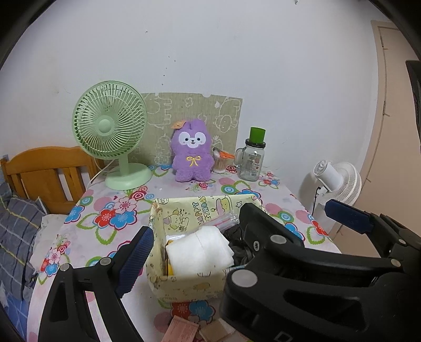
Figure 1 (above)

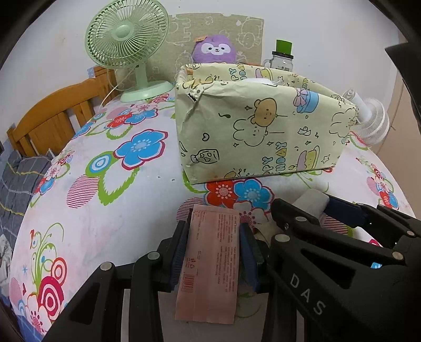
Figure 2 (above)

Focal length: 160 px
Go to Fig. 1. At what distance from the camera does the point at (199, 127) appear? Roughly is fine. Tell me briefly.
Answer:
The point at (199, 127) sits 21 inches from the camera.
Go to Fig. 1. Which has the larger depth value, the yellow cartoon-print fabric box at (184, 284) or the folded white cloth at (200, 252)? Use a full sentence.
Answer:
Of the yellow cartoon-print fabric box at (184, 284) and the folded white cloth at (200, 252), the one farther from the camera is the folded white cloth.
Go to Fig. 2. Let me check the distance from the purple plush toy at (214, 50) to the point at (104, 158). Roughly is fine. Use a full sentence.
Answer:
The estimated distance from the point at (104, 158) to the purple plush toy at (214, 50) is 17 inches.
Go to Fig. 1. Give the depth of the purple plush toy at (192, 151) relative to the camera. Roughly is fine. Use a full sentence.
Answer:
Looking through the camera, the purple plush toy at (192, 151) is about 20 inches away.
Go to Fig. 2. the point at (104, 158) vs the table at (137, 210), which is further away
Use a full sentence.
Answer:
For the point at (104, 158) versus the table at (137, 210), the deeper object is the point at (104, 158).
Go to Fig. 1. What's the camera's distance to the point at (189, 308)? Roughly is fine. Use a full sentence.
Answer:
The estimated depth of the point at (189, 308) from the camera is 8 inches.
